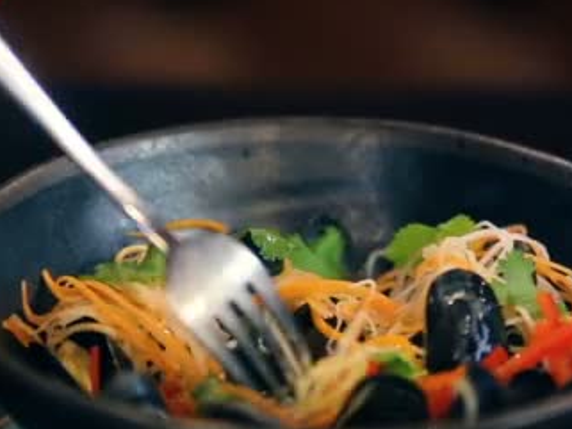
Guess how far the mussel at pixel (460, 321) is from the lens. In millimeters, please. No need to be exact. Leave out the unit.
514

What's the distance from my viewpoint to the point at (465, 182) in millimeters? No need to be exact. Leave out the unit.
571

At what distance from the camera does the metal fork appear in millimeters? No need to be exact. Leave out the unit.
535

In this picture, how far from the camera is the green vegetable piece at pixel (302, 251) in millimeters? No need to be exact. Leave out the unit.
568

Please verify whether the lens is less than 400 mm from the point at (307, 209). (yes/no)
no

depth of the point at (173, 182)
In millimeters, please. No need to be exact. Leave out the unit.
574

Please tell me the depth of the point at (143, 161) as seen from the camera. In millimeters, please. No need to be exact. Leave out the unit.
568

